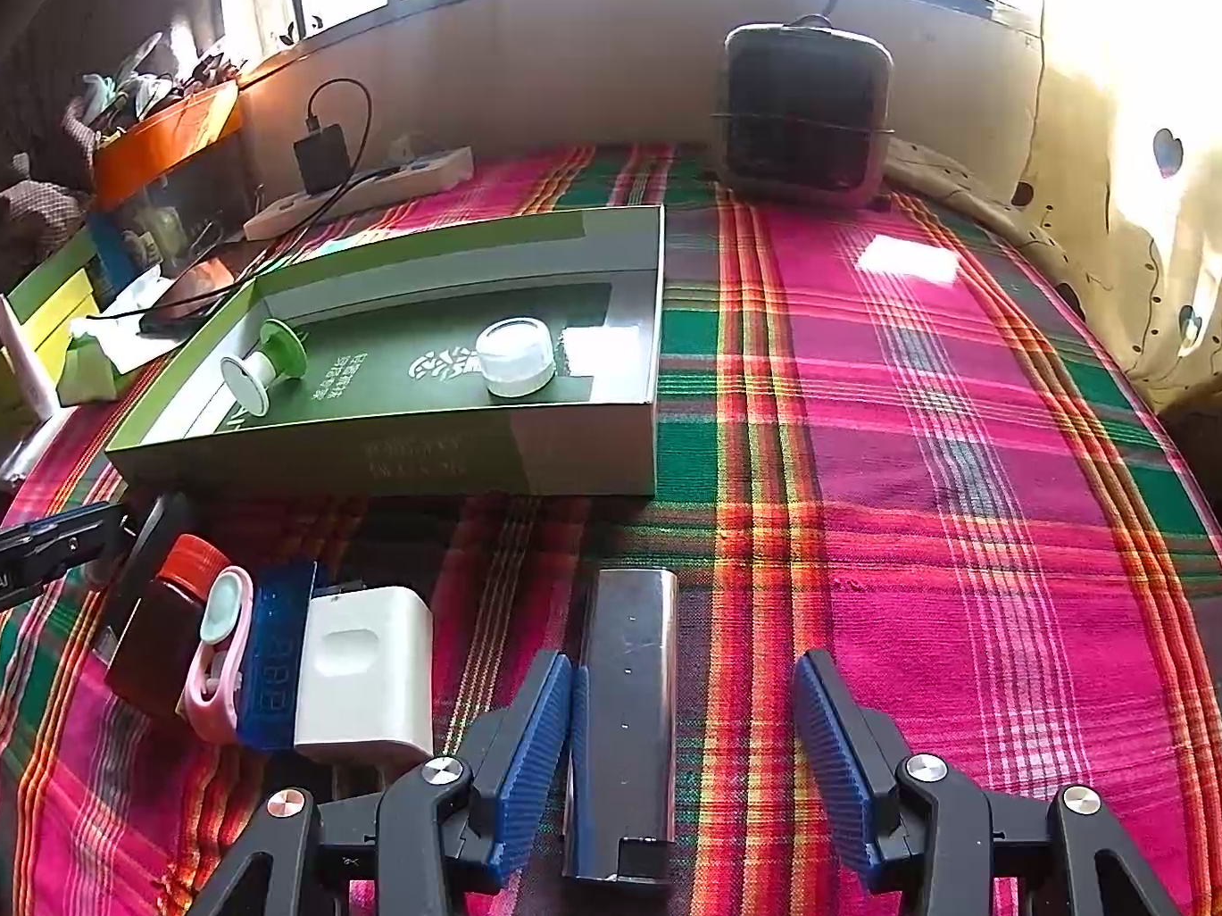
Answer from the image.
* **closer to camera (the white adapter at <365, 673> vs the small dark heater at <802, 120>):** The white adapter
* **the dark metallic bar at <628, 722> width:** 2.1 centimetres
